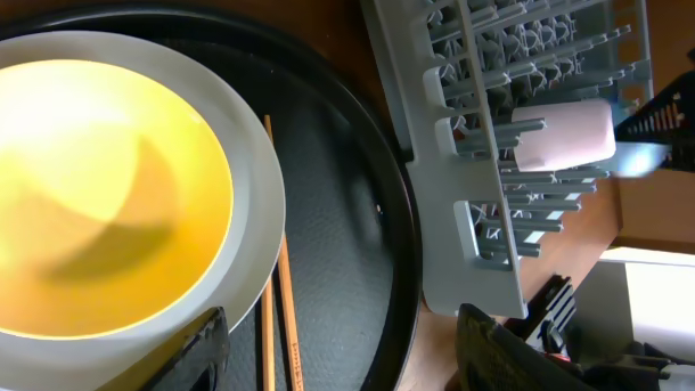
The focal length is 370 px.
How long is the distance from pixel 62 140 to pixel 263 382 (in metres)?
0.20

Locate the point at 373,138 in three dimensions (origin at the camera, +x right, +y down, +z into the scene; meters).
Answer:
(0.022, -0.049, 0.317)

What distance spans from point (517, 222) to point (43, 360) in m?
0.41

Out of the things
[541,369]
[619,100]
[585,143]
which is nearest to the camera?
[541,369]

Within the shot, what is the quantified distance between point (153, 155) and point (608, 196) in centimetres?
83.0

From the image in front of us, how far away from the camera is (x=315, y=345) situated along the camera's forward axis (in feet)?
0.97

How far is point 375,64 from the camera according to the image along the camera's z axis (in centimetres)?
33.6

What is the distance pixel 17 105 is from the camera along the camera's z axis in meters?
0.17

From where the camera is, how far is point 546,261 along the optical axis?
1.858 ft

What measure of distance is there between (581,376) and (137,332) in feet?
1.41

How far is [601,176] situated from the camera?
476 mm

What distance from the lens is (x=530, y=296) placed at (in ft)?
1.75

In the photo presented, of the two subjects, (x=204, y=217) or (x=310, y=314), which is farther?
(x=310, y=314)

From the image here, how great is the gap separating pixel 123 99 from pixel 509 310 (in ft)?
1.05

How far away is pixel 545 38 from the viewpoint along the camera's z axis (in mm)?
517

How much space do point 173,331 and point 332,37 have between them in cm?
24.9

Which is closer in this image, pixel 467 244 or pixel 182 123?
pixel 182 123

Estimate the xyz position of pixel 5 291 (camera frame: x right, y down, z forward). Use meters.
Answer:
(-0.152, 0.042, 0.161)

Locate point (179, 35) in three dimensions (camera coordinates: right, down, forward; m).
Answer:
(-0.103, -0.098, 0.225)

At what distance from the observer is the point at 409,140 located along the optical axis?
1.078 ft

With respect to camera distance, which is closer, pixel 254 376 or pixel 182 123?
pixel 182 123

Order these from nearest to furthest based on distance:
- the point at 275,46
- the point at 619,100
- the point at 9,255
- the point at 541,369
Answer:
1. the point at 541,369
2. the point at 9,255
3. the point at 275,46
4. the point at 619,100

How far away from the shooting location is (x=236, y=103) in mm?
235
